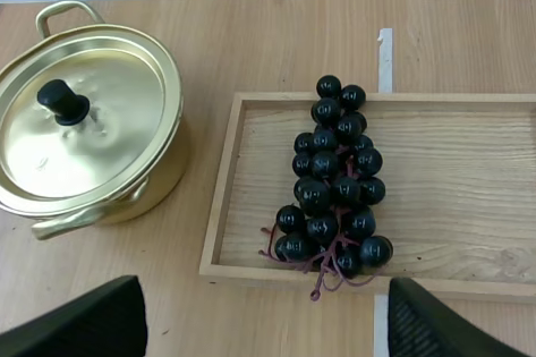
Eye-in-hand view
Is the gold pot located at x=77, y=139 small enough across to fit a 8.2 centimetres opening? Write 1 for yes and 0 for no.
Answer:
0
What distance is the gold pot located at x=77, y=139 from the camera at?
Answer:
Around 32.0 centimetres.
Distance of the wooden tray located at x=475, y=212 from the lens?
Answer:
Maybe 32.7 centimetres.
